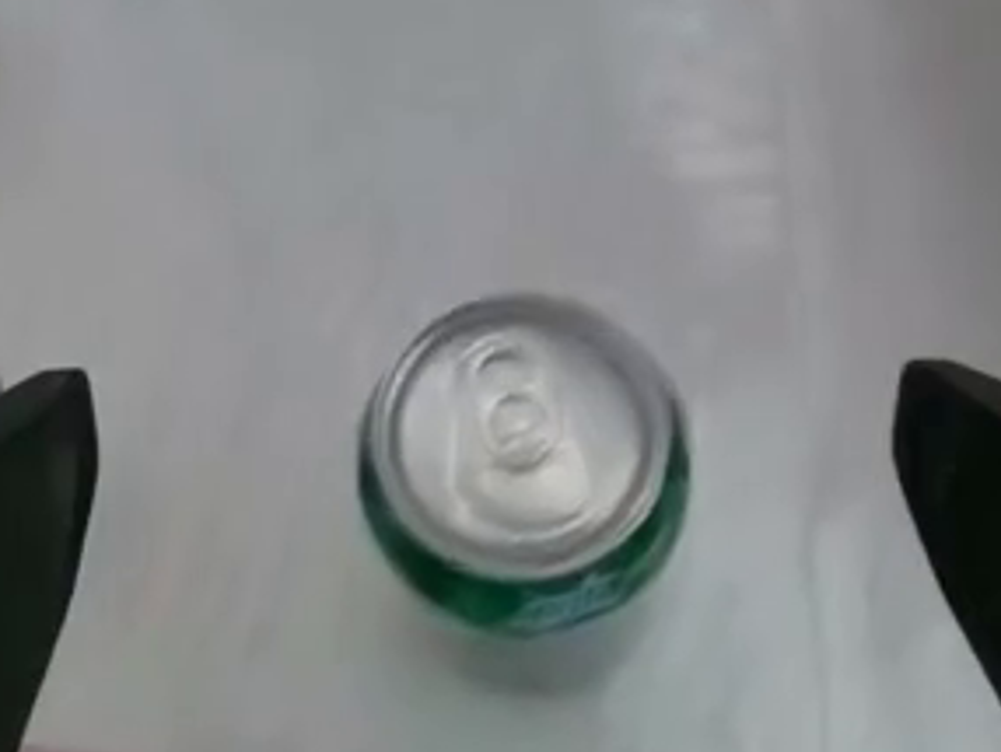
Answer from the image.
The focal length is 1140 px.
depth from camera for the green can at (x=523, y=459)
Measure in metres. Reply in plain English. Roughly 0.207m from the viewpoint.
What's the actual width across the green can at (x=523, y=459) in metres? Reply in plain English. The green can at (x=523, y=459): about 0.060m.
